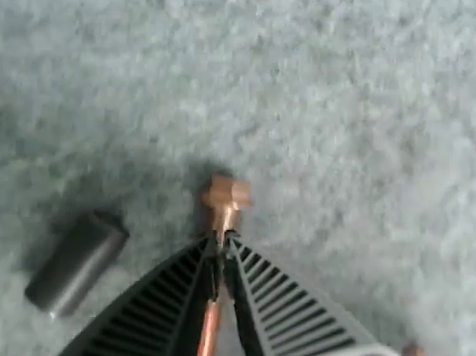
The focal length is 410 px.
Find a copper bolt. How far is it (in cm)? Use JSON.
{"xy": [227, 195], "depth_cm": 13.7}
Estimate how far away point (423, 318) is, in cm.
16.3
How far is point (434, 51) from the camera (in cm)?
15.5
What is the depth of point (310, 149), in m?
0.15
